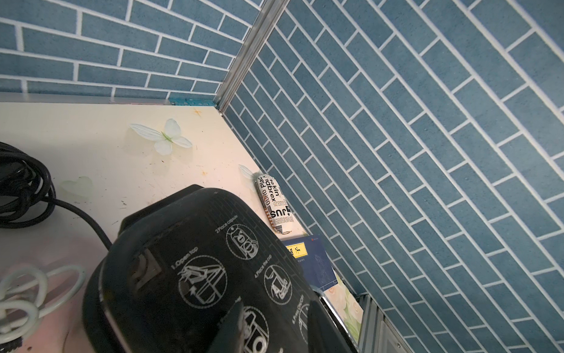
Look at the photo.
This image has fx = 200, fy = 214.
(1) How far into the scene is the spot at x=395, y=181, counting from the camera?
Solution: ~49.5 centimeters
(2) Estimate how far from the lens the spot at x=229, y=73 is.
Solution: ~60.0 centimeters
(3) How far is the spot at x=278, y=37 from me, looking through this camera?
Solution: ~53.5 centimeters
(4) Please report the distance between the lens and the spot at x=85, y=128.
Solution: ~33.0 centimeters
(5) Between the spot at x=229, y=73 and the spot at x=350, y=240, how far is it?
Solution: ~57.2 centimeters
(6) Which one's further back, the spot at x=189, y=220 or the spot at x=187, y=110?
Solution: The spot at x=187, y=110
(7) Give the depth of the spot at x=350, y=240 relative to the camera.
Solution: ~58.8 centimeters
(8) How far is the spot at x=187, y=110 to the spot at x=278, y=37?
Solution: ~28.9 centimeters
